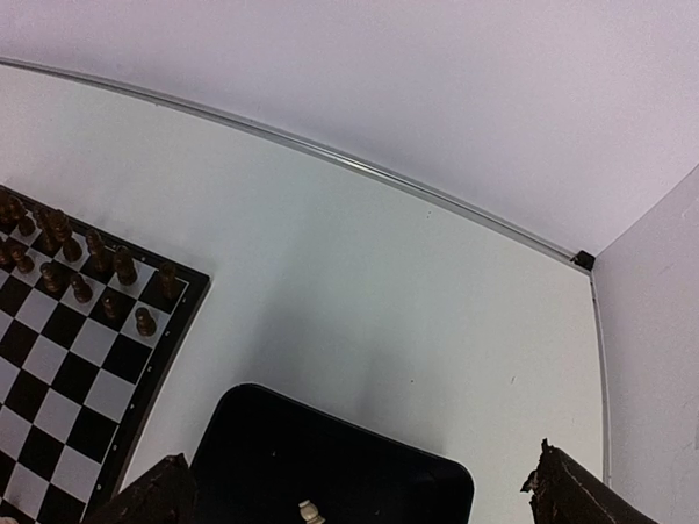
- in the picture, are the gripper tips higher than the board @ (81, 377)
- no
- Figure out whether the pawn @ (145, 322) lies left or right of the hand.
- left
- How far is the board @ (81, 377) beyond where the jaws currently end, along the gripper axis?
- around 12 centimetres
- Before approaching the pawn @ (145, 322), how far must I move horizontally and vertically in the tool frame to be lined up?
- left 16 centimetres, down 6 centimetres
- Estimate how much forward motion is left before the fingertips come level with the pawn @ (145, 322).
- around 16 centimetres
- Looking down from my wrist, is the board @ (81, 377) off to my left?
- yes
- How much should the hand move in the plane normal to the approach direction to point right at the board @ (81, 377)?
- left 21 centimetres, down 8 centimetres
